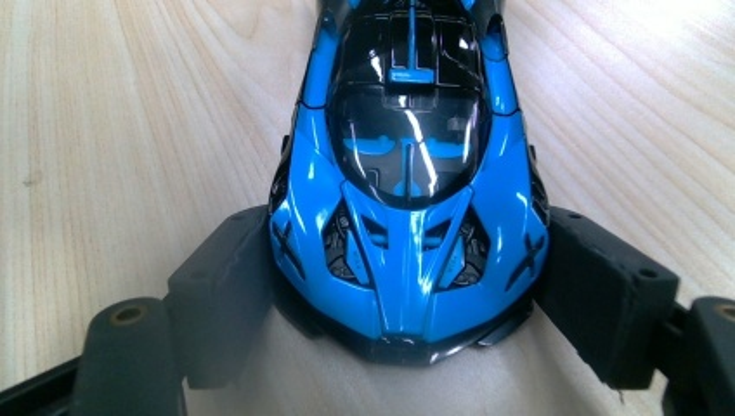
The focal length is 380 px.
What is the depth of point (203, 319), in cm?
6.2
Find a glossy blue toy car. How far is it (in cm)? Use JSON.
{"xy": [409, 205], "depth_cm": 7.6}
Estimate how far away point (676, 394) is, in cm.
6.1
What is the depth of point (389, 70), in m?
0.08
